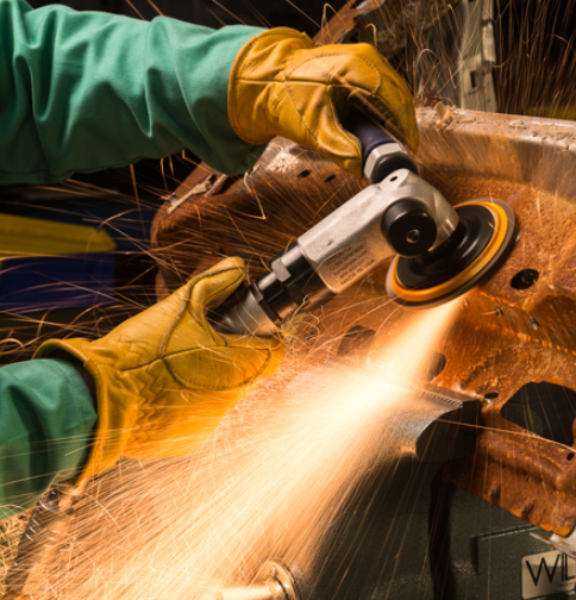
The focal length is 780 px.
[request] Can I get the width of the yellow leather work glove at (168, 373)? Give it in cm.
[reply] It measures about 12.2 centimeters.
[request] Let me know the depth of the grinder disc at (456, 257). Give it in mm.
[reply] It's about 644 millimeters away.
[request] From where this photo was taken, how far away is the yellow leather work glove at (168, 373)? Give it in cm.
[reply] Around 68.2 centimeters.
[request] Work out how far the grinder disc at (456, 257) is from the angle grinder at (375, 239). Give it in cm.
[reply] Estimated: 8.1 centimeters.
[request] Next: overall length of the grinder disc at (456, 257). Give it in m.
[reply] It comes to about 0.122 meters.
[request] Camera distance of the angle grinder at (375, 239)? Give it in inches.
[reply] I'd estimate 23.9 inches.
